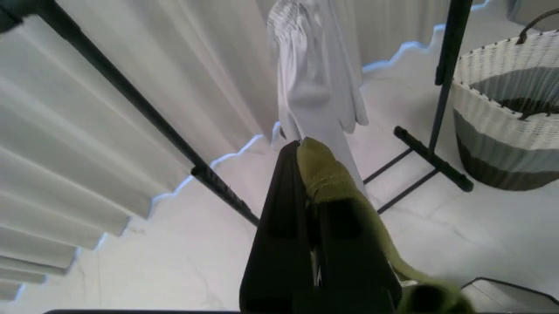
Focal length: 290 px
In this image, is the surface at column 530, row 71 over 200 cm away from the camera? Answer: No.
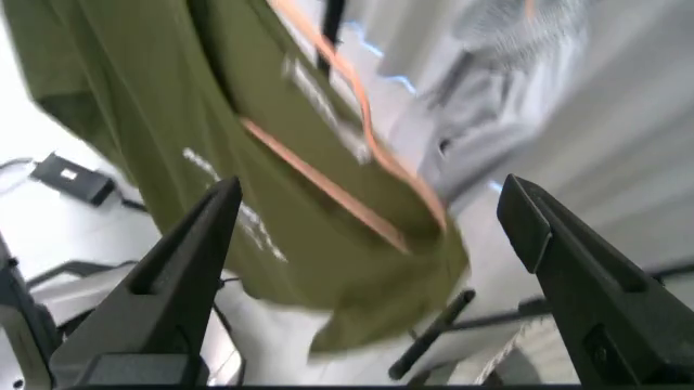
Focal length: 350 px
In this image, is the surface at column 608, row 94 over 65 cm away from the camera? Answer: Yes.
